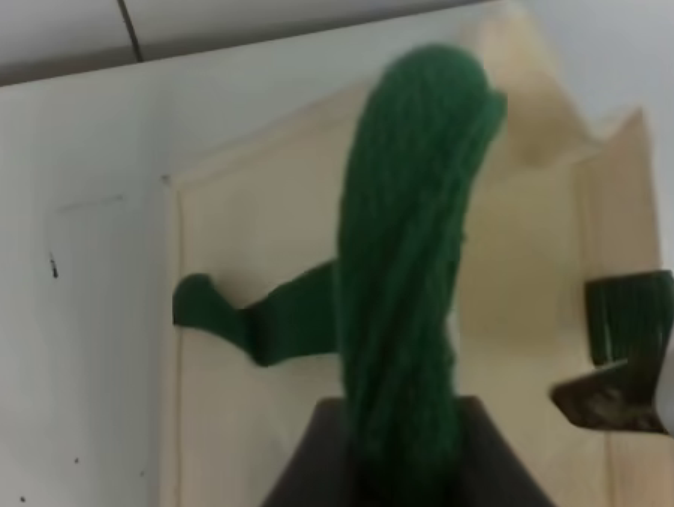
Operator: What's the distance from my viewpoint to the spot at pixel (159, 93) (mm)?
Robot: Roughly 523 mm.
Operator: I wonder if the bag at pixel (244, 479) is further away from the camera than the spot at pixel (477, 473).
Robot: Yes.
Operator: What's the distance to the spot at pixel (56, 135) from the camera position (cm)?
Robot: Roughly 51 cm.
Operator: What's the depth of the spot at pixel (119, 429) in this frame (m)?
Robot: Roughly 0.48 m.
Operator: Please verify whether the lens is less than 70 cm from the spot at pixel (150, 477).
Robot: Yes.
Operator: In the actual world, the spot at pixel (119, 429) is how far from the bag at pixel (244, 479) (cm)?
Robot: Roughly 7 cm.
